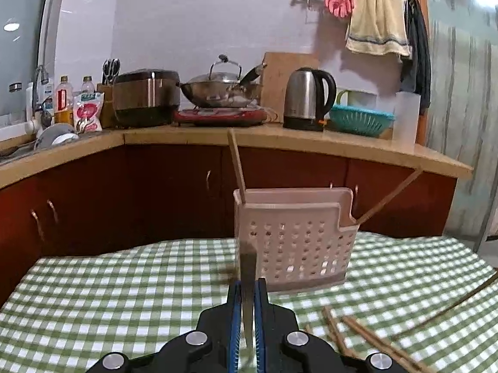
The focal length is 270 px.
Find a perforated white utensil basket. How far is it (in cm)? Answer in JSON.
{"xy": [302, 231], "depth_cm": 35.0}
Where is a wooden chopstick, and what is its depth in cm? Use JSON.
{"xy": [419, 370], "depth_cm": 24.3}
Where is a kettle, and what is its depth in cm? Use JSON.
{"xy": [306, 106], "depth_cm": 83.3}
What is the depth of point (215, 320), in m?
0.088
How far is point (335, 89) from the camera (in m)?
0.766
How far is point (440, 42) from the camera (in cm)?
100.3
